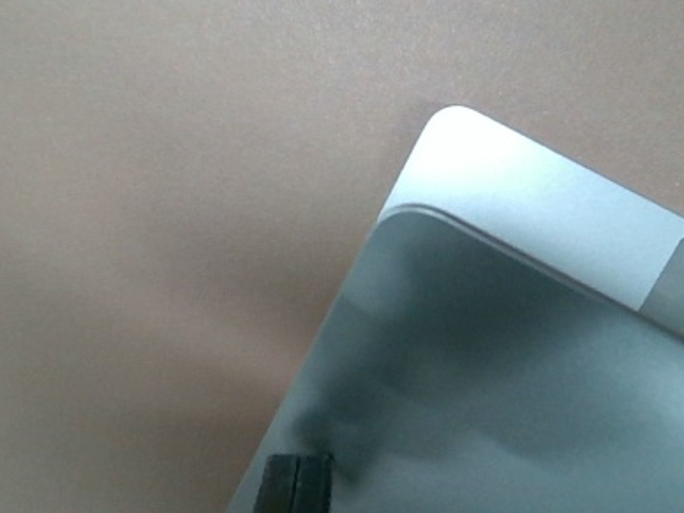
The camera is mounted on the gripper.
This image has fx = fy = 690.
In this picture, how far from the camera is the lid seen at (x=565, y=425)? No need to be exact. 22 cm
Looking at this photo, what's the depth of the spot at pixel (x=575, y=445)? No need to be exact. 22 cm
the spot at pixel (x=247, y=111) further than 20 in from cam no
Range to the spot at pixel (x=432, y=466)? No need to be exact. 22 cm
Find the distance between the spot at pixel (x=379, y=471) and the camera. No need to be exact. 23 cm
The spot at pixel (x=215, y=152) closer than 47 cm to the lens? yes
